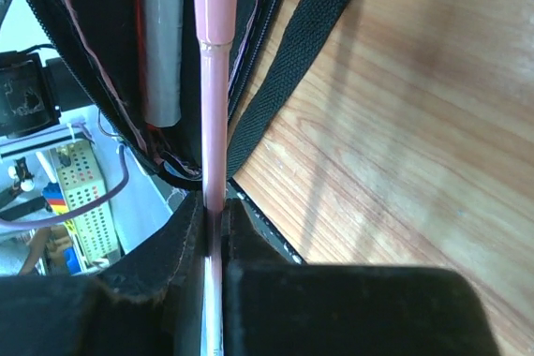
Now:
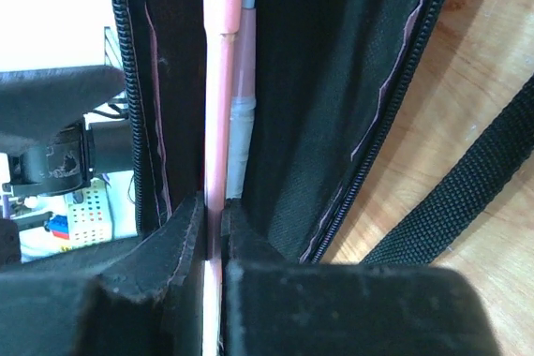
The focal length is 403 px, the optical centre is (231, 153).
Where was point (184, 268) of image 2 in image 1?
on the gripper
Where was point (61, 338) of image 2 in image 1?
on the gripper
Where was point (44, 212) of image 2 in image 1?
[34, 180]
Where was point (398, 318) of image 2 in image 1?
on the gripper
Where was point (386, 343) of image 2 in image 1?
on the gripper
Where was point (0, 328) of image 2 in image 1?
on the gripper
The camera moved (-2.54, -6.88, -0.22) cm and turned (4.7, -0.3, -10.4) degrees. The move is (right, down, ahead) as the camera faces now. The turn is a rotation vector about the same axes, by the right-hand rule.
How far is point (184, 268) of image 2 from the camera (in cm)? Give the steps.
In image 1: it moves with the camera, so can't triangulate
Depth by eye: about 8.0 cm
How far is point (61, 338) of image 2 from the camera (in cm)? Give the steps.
In image 1: it moves with the camera, so can't triangulate
Depth by eye: about 3.2 cm
